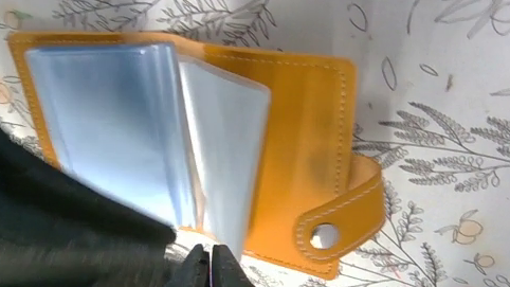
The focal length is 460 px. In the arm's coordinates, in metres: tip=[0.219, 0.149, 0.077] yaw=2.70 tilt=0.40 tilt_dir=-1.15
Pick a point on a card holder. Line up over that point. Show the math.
Card holder: at (319, 185)
Spot straight below the gripper: (245, 179)
Error right in the picture ~ 0.029 m
Error up in the picture ~ 0.004 m
Picture right, in the arm's axes = (cos(yaw), sin(yaw)) = (cos(2.70), sin(2.70)) = (-0.904, 0.427)
Picture up, in the arm's axes = (-sin(yaw), cos(yaw)) = (-0.427, -0.904)
Move = error right * picture right + error up * picture up = 0.029 * (-0.904, 0.427) + 0.004 * (-0.427, -0.904) = (-0.028, 0.009) m
New position = tip + move = (0.219, 0.149) + (-0.028, 0.009) = (0.191, 0.158) m
Length of the move = sqrt((-0.028)**2 + 0.009**2) = 0.029 m
Lined up already (within 0.02 m)? 0.029 >= 0.02, so no
